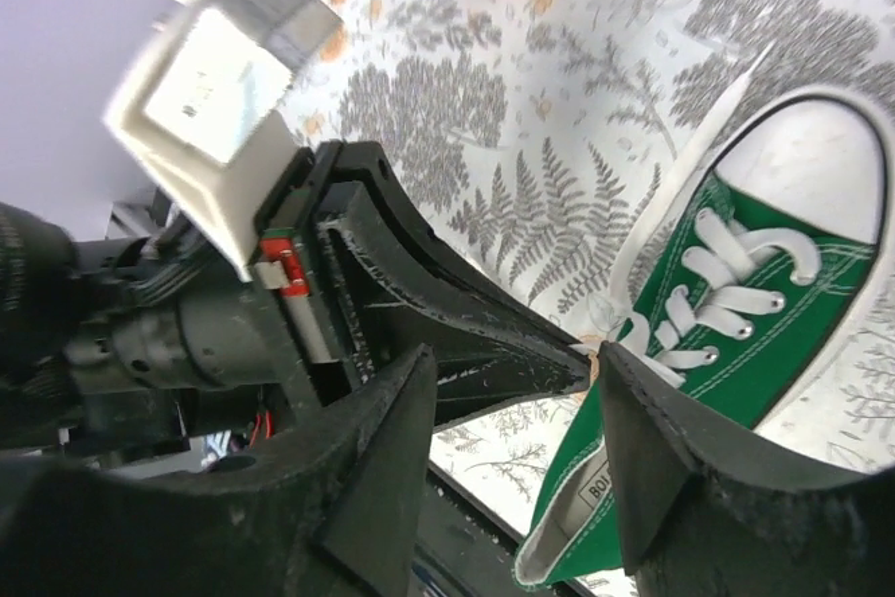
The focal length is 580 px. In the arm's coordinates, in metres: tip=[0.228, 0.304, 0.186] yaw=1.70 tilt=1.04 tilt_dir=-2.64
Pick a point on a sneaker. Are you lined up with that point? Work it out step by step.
Sneaker: pixel (757, 295)
Going straight down, the gripper lands at: (663, 339)
Offset right in the picture ≈ 0.037 m
Offset up in the picture ≈ 0.018 m
Picture right, in the arm's axes = (cos(yaw), sin(yaw)) = (cos(1.70), sin(1.70)) = (-0.129, 0.992)
Picture up, in the arm's axes = (-sin(yaw), cos(yaw)) = (-0.992, -0.129)
Move = offset right × picture right + offset up × picture up = 0.037 × (-0.129, 0.992) + 0.018 × (-0.992, -0.129) = (-0.023, 0.034) m
Goal = tip + move = (0.228, 0.304) + (-0.023, 0.034) = (0.205, 0.338) m
Length of the move = √((-0.023)² + 0.034²) = 0.041 m
Lined up (within 0.02 m)? 0.041 ≥ 0.02, so no
